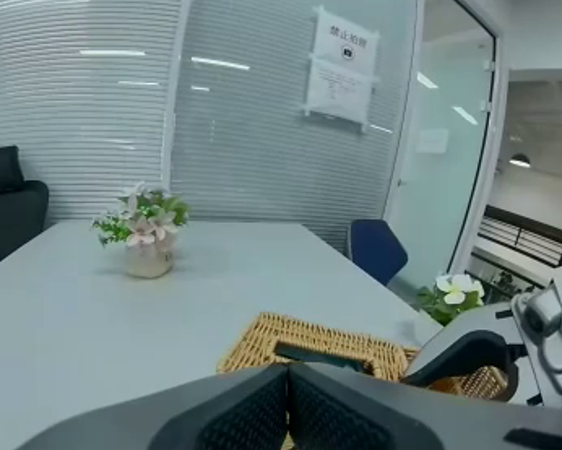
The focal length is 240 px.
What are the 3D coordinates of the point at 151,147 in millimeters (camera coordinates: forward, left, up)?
(838, 476, 295)

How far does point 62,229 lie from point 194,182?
0.511 m

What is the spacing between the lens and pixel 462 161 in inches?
65.81

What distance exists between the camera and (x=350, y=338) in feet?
0.884

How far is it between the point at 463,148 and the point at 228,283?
205.7 centimetres

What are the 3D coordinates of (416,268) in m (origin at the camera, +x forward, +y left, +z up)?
(2.027, -1.227, -0.383)

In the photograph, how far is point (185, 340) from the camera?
0.341 meters

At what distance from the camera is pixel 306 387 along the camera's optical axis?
0.286 ft

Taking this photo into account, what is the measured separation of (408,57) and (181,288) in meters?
1.486

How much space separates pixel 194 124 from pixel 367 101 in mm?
790

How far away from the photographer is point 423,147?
194.0 centimetres

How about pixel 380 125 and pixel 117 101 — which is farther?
pixel 380 125

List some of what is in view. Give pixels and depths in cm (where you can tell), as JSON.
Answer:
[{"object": "glass wall", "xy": [91, 78]}, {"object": "notice", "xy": [341, 69], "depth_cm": 99.0}]

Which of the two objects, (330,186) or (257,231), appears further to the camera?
(330,186)

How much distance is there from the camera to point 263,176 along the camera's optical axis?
40.55 inches

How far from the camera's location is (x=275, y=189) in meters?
1.062

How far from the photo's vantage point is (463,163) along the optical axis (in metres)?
1.663

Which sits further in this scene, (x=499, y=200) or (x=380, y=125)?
(x=499, y=200)
